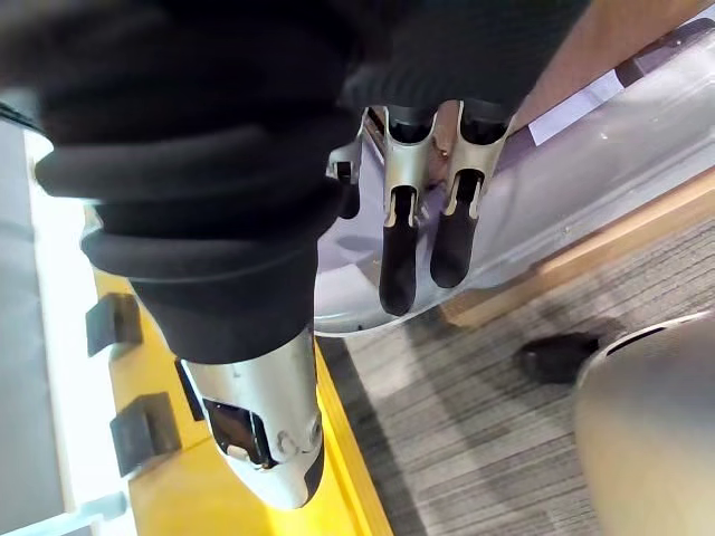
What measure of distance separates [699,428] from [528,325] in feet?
1.56

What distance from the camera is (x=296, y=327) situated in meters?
0.07

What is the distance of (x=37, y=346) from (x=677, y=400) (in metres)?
1.30

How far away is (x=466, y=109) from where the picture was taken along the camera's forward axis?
9.3 centimetres

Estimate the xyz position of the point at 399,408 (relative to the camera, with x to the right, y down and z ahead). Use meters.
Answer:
(0.096, 0.243, 0.639)

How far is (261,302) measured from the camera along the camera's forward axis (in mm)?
63

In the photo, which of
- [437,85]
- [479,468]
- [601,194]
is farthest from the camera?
[479,468]

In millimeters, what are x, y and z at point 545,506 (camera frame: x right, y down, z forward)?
(299, 344, 509)

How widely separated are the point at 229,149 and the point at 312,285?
0.105 feet

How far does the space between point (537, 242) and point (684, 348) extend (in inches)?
3.19

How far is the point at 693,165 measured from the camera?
101 millimetres

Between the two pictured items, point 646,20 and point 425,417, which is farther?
point 425,417

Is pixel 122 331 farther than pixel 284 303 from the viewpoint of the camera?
Yes

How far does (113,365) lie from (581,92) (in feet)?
2.76

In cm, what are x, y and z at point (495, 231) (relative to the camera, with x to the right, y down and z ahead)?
(5.9, -1.9, 13.6)

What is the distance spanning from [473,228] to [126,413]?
0.71m

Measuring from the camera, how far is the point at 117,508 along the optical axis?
0.90m

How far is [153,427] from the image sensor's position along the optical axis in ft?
1.89

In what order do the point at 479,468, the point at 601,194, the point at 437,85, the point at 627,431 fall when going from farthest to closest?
the point at 479,468
the point at 627,431
the point at 601,194
the point at 437,85

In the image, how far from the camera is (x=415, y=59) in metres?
0.06

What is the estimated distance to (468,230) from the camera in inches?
4.71

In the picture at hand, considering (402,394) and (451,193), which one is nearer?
(451,193)

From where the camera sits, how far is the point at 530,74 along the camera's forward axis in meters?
0.07
